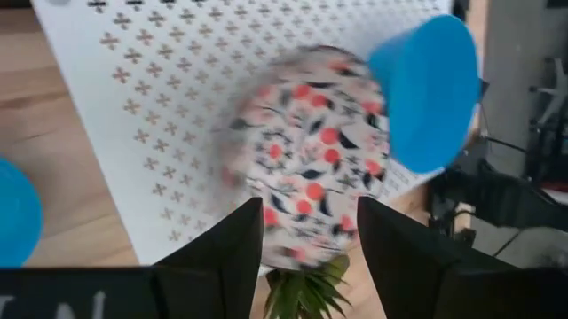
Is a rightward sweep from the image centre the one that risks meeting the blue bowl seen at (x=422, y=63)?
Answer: Yes
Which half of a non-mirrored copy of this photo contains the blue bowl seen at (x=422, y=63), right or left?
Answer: Right
